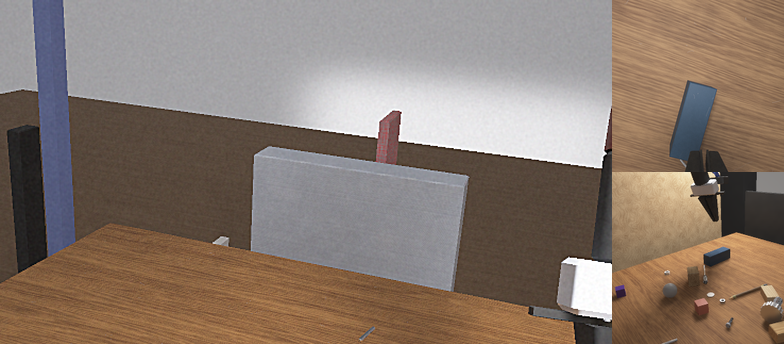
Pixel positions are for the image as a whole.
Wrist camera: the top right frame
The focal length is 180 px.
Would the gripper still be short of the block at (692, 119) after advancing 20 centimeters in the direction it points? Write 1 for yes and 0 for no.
0
